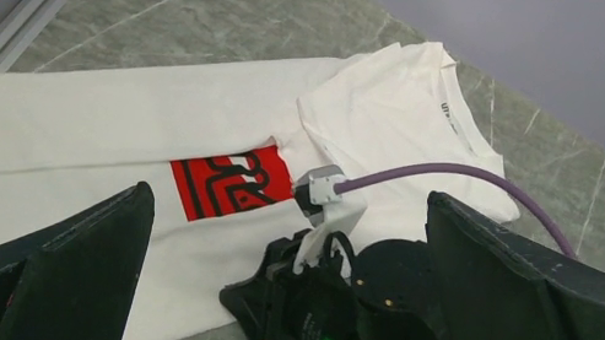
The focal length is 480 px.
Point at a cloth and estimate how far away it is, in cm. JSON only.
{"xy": [19, 151], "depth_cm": 43.6}
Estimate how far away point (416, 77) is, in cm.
66.1
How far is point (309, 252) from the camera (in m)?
0.363
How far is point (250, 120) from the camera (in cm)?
53.9
